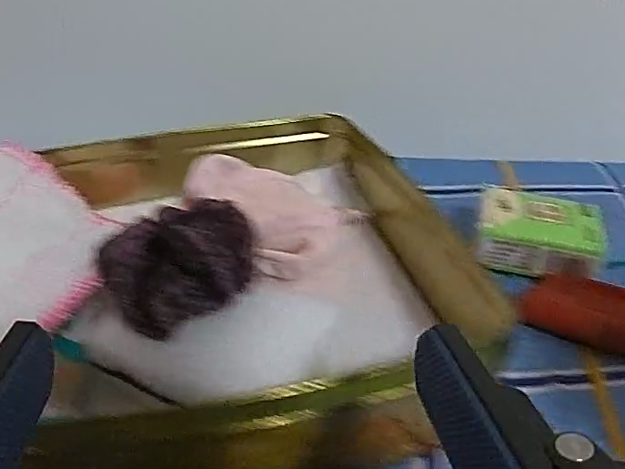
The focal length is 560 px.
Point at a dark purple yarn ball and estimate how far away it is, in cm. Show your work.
Pixel: (176, 259)
Edges: (111, 301), (252, 225)
Apparent size = sqrt((252 - 111)**2 + (301 - 225)**2) = 160 px
Physical size ~ 5.5 cm
Distance from the camera = focal length * physical size / apparent size = 560 * 5.5 / 160 = 19.2 cm
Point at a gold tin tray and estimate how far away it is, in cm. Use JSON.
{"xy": [445, 254], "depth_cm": 20.3}
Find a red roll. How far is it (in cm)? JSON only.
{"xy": [595, 318], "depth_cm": 18.4}
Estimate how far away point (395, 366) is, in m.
0.145
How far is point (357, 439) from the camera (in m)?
0.150
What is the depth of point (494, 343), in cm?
14.9
